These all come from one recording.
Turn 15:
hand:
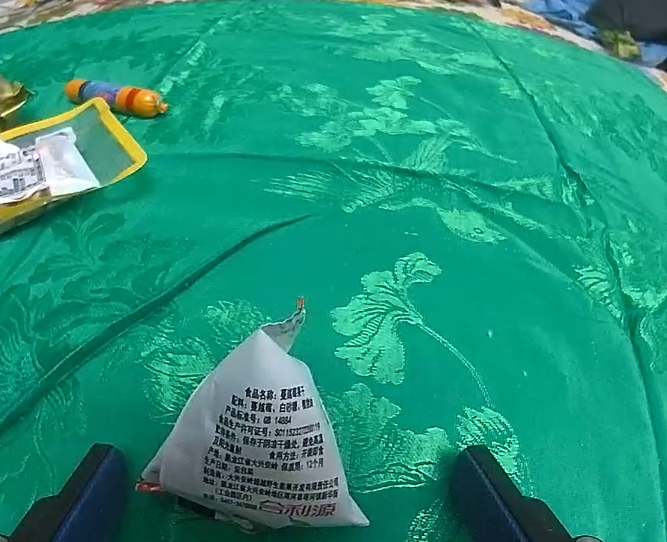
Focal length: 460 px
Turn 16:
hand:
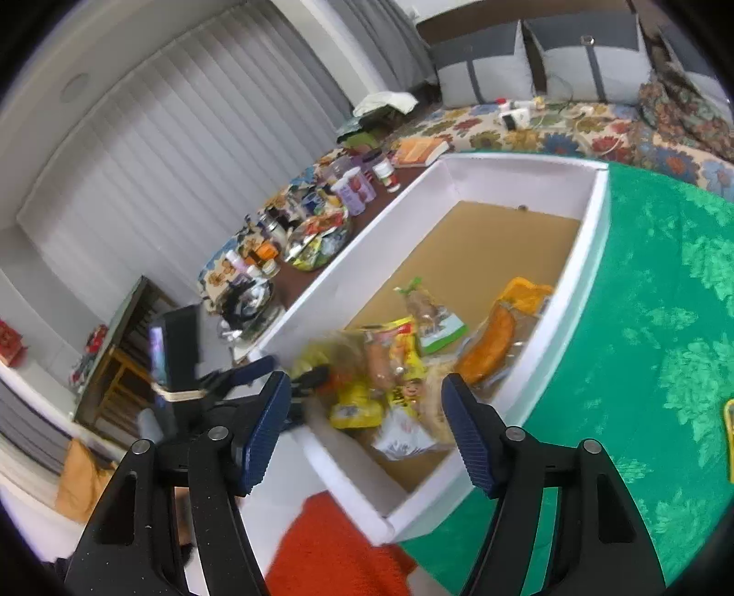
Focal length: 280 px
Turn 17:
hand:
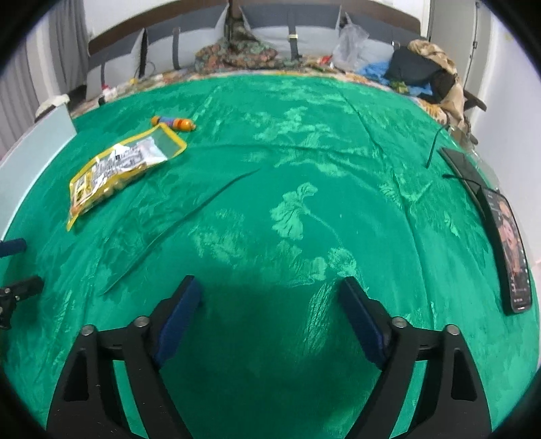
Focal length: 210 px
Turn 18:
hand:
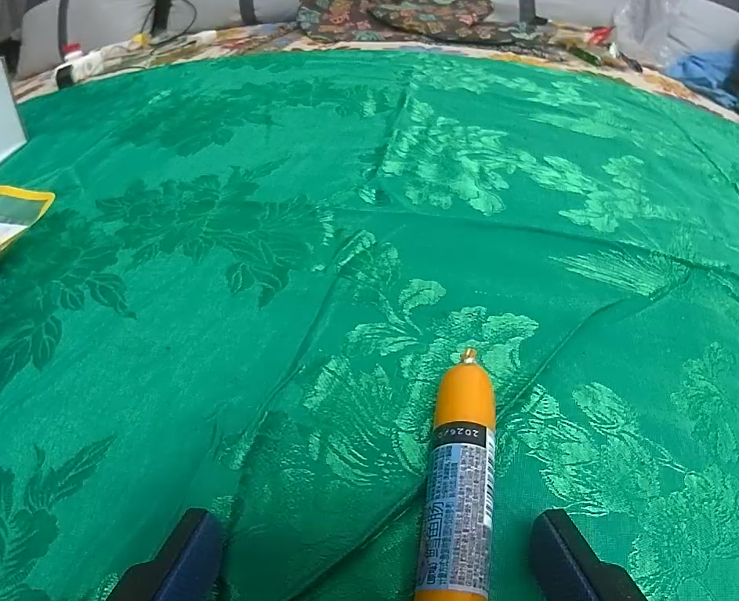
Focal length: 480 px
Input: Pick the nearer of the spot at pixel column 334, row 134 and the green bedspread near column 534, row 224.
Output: the green bedspread near column 534, row 224
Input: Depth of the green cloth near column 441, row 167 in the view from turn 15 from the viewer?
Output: approx. 21.6 cm
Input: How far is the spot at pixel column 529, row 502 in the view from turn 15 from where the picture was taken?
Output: approx. 8.3 cm
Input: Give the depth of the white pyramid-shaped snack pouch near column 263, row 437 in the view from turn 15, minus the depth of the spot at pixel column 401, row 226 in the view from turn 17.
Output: -5.8 cm
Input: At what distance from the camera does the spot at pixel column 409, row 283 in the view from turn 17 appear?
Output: approx. 11.6 cm
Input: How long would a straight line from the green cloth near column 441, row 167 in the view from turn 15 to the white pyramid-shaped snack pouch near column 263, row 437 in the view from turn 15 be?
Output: approx. 16.7 cm
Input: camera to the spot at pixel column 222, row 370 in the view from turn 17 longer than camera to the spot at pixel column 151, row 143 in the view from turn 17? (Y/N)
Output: N
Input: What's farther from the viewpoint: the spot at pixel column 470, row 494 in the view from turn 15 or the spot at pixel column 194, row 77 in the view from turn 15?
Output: the spot at pixel column 194, row 77 in the view from turn 15
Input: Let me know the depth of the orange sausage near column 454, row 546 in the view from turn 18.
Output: approx. 9.3 cm
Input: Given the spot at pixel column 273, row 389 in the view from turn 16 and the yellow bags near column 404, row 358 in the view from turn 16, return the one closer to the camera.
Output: the spot at pixel column 273, row 389 in the view from turn 16
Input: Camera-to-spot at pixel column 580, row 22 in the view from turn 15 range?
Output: approx. 86.5 cm
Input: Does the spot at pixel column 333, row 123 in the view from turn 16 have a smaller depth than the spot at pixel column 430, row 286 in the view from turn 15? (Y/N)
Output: N
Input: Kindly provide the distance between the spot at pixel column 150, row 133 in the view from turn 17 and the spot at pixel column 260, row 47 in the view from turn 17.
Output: approx. 99.1 cm
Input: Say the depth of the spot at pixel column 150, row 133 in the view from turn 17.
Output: approx. 20.8 cm
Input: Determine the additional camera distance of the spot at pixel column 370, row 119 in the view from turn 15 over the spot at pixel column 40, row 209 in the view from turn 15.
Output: approx. 7.2 cm
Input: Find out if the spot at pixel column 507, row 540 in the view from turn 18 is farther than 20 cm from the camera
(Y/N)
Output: N
